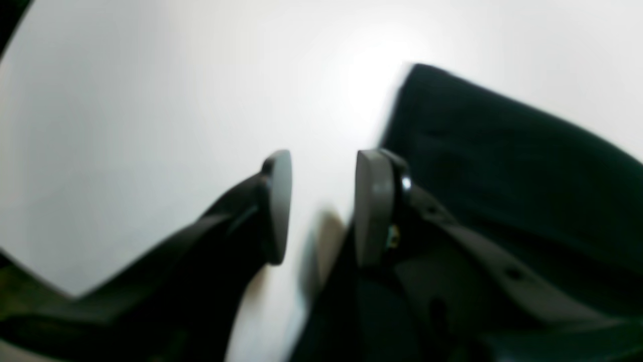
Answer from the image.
camera depth of point <34, 140>	15.6 cm
point <36, 265> z distance from camera	14.7 cm
depth of point <63, 253>	14.8 cm
point <36, 265> to point <63, 253> straight line	1.6 cm
point <501, 104> depth (from camera)	15.5 cm
point <571, 106> to point <34, 140> dist	31.1 cm
real distance point <210, 157> to point <602, 53>	23.8 cm
